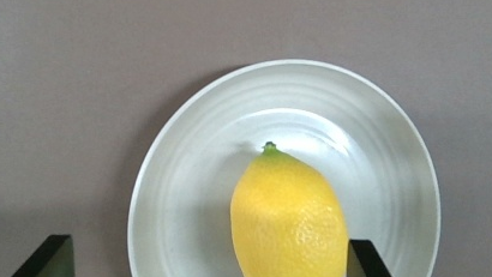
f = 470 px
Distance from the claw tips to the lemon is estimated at 8.4 centimeters.
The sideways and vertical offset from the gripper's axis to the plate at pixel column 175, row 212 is 2.8 centimeters to the left and 2.3 centimeters down.
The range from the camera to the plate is 27.5 centimeters.
